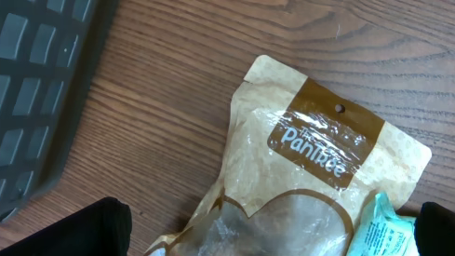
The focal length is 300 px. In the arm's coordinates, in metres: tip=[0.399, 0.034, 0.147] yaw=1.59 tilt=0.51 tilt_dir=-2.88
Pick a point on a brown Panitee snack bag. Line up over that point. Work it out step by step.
Brown Panitee snack bag: pixel (315, 154)
Spot straight below the gripper: (291, 161)
Offset right in the image ~ 0.018 m
Offset up in the image ~ 0.006 m
Image right, in the arm's axes = (cos(yaw), sin(yaw)) = (cos(1.59), sin(1.59)) = (-0.019, 1.000)
Image up, in the arm's axes = (-sin(yaw), cos(yaw)) = (-1.000, -0.019)
Move = offset right * image right + offset up * image up = 0.018 * (-0.019, 1.000) + 0.006 * (-1.000, -0.019) = (-0.006, 0.018) m
Goal = tip + move = (0.399, 0.034) + (-0.006, 0.018) = (0.393, 0.052) m
Length of the move = sqrt((-0.006)**2 + 0.018**2) = 0.019 m
Lined up already (within 0.02 m)? 0.019 < 0.02, so yes
